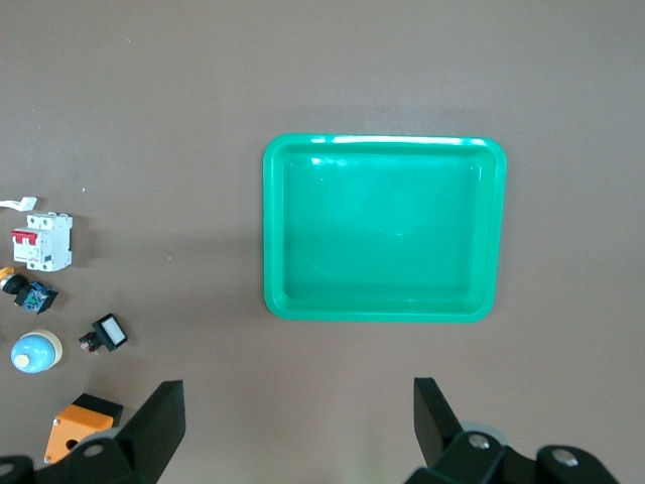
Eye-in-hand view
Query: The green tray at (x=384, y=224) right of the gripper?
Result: yes
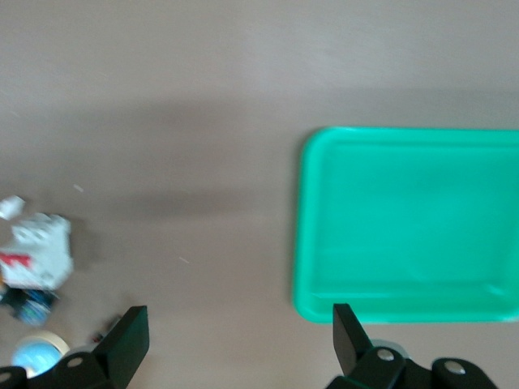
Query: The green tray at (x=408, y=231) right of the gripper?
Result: yes
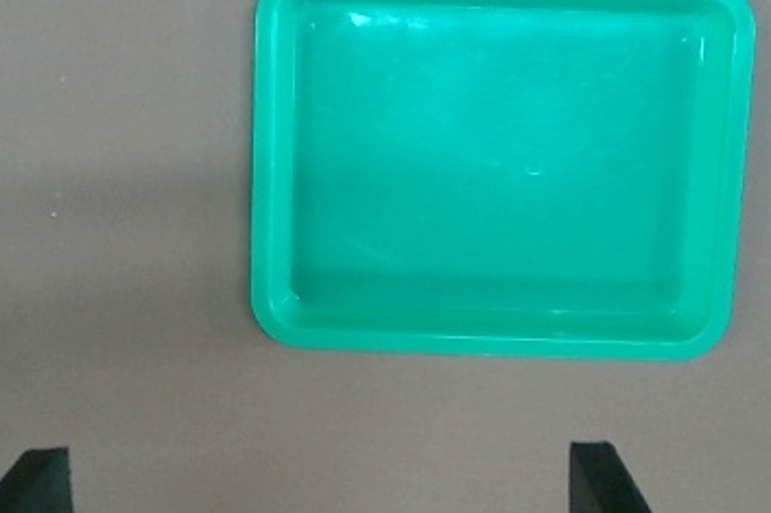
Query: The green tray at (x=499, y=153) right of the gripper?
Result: yes
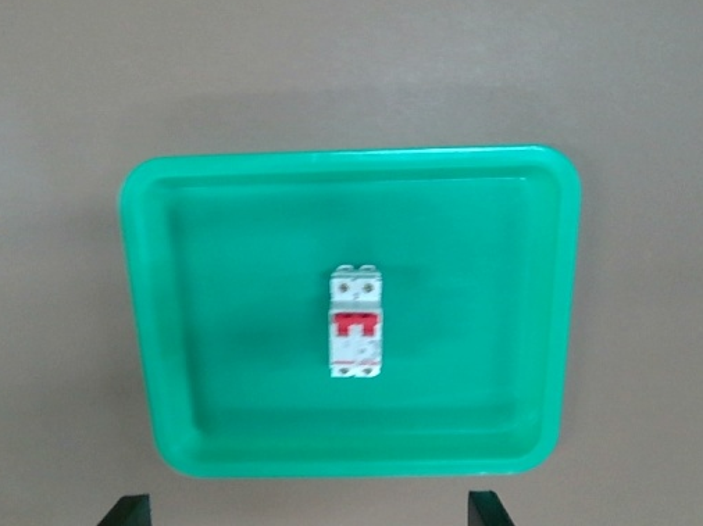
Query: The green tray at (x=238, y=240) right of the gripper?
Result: no
